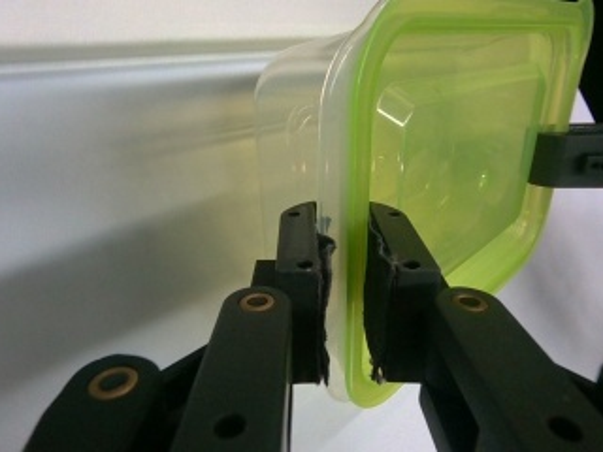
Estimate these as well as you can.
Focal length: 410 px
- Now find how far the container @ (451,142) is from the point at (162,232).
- Roughly 11.9 cm in a straight line.
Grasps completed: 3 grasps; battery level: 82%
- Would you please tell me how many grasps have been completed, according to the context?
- According to the context, 3 grasps have been completed.
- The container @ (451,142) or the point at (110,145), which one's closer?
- The closer one is the point at (110,145).
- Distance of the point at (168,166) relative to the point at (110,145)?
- ~2.0 cm
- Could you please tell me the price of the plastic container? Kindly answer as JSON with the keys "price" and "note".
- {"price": null, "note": "The price can't be told from the photo."}
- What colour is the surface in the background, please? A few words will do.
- A plain, whitish surface
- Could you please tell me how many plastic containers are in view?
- There is one plastic container in view.
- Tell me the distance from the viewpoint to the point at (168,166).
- Estimated at 14.5 cm.
